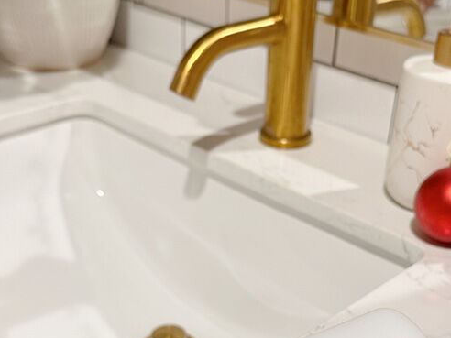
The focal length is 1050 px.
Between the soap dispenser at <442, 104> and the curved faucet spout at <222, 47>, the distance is 0.16 meters.
